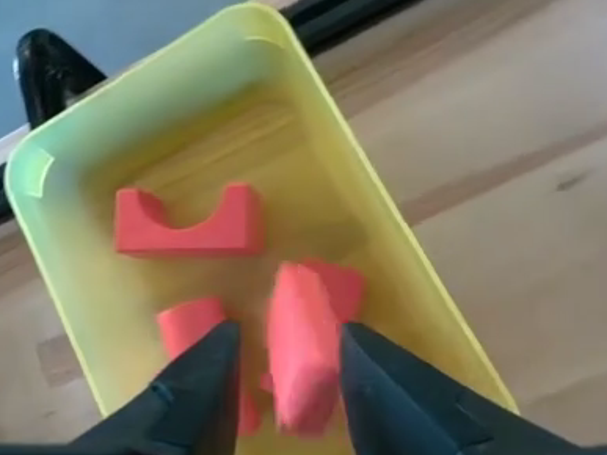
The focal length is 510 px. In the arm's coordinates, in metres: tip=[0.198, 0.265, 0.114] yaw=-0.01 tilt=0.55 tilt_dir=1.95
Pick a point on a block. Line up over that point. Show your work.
Block: at (225, 236)
Going straight down, the gripper lands at: (338, 342)
Gap right in the image ≈ -0.044 m
Gap up in the image ≈ 0.046 m
Image right, in the arm's axes = (cos(yaw), sin(yaw)) = (cos(-0.01), sin(-0.01)) = (1.000, -0.010)
Image up, in the arm's axes = (-sin(yaw), cos(yaw)) = (0.010, 1.000)
Move = gap right × image right + gap up × image up = -0.044 × (1.000, -0.010) + 0.046 × (0.010, 1.000) = (-0.044, 0.046) m
New position = tip + move = (0.198, 0.265) + (-0.044, 0.046) = (0.154, 0.311) m
Length of the move = √((-0.044)² + 0.046²) = 0.064 m
Already lined up (within 0.02 m)? 0.064 ≥ 0.02, so no
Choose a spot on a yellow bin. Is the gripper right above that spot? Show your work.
Yellow bin: at (218, 115)
Going straight down, the gripper lands at: (338, 342)
Gap right in the image ≈ -0.054 m
Gap up in the image ≈ 0.110 m
Image right, in the arm's axes = (cos(yaw), sin(yaw)) = (cos(-0.01), sin(-0.01)) = (1.000, -0.010)
Image up, in the arm's axes = (-sin(yaw), cos(yaw)) = (0.010, 1.000)
Move = gap right × image right + gap up × image up = -0.054 × (1.000, -0.010) + 0.110 × (0.010, 1.000) = (-0.053, 0.111) m
New position = tip + move = (0.198, 0.265) + (-0.053, 0.111) = (0.145, 0.376) m
Length of the move = √((-0.053)² + 0.111²) = 0.123 m
Lined up (within 0.02 m)? 0.123 ≥ 0.02, so no
